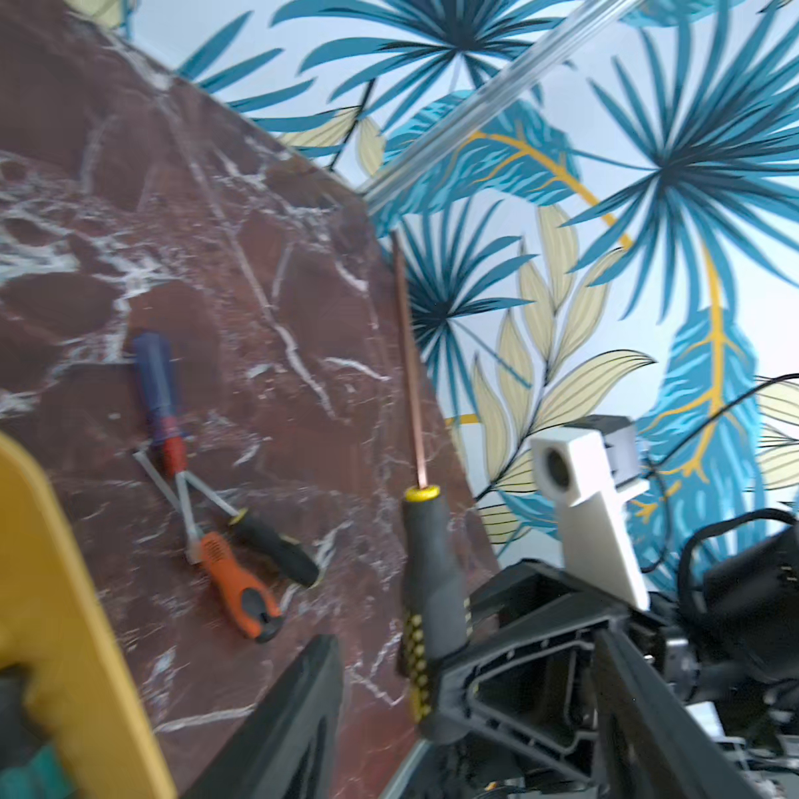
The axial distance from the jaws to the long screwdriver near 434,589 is 6 centimetres.
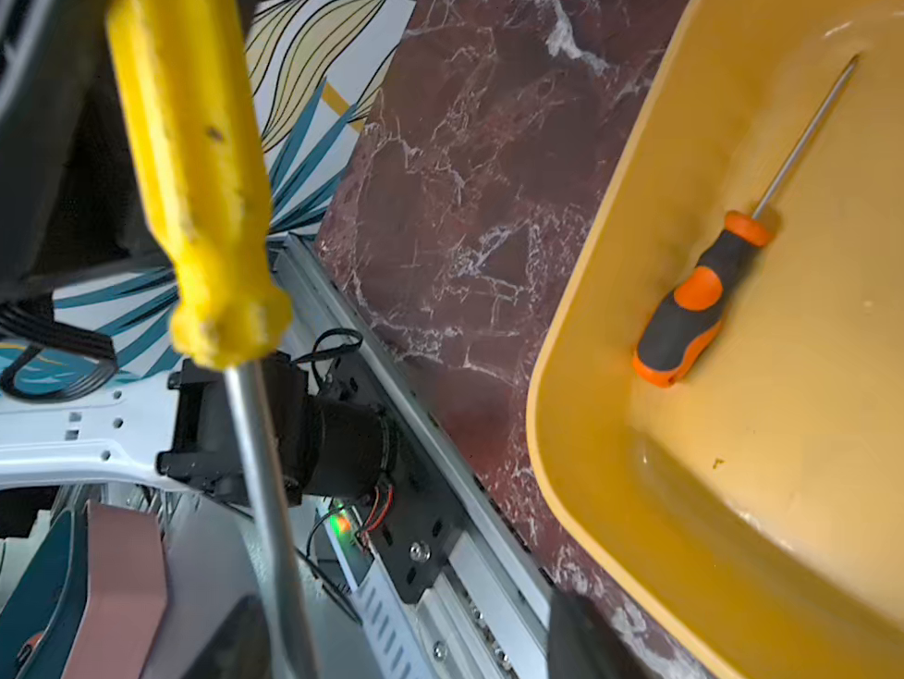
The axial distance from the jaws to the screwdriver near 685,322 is 17 centimetres.
